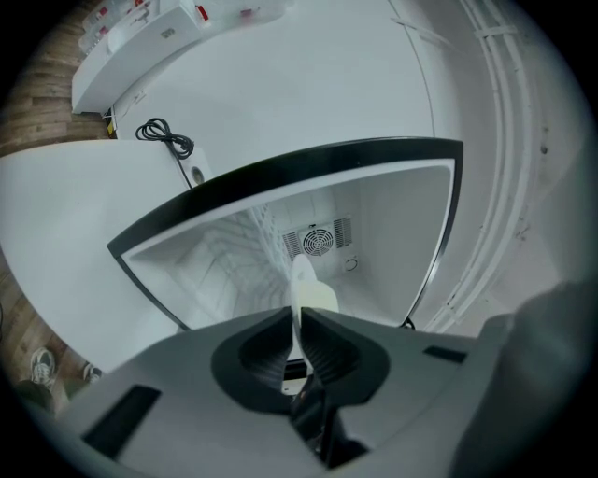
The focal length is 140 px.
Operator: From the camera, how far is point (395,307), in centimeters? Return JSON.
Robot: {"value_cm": 28.8}
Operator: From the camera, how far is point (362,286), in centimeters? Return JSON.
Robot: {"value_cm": 40.6}
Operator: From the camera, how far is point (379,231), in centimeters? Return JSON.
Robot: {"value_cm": 29.3}
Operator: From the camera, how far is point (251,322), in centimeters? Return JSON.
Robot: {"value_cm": 7.5}
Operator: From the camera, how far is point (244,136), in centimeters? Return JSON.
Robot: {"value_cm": 47.9}
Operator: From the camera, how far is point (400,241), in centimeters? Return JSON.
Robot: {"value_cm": 23.6}
